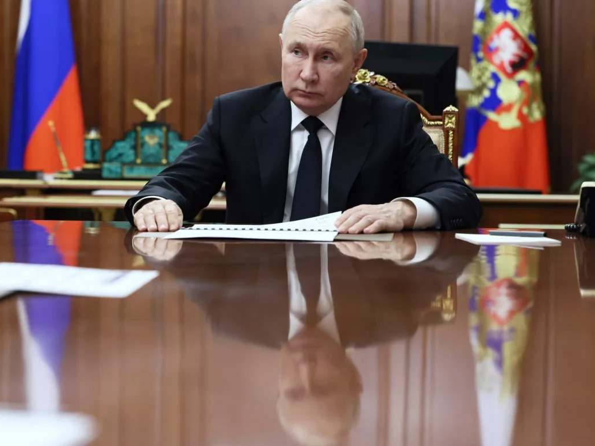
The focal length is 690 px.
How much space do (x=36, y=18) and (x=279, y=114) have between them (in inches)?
143

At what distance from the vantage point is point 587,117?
5177 millimetres

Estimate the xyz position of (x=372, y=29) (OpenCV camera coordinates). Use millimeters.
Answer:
(573, -1474, 5293)

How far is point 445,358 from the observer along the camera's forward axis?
1.74 feet

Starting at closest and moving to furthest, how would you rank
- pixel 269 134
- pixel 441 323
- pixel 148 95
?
pixel 441 323 → pixel 269 134 → pixel 148 95

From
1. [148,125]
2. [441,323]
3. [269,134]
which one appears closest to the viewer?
[441,323]

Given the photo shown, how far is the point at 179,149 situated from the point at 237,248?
3356mm

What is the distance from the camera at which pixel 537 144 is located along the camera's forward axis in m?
4.87

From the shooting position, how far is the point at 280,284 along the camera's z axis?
34.4 inches

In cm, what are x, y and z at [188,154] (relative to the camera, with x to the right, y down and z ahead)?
(-35, -22, 222)

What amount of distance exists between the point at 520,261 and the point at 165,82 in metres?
4.54

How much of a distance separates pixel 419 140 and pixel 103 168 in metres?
2.55

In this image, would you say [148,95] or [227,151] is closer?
[227,151]

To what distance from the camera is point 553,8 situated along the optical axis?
16.9 feet

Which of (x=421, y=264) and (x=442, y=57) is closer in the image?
(x=421, y=264)

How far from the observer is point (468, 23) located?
204 inches

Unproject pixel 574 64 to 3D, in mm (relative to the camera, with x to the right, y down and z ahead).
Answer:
(2045, -1169, 5155)

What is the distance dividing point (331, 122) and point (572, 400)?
6.07 ft

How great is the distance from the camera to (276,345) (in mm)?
558

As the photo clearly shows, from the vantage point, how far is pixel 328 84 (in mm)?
2131

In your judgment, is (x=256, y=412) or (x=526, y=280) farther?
(x=526, y=280)

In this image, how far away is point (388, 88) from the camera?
9.41 feet

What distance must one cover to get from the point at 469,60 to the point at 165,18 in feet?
7.61
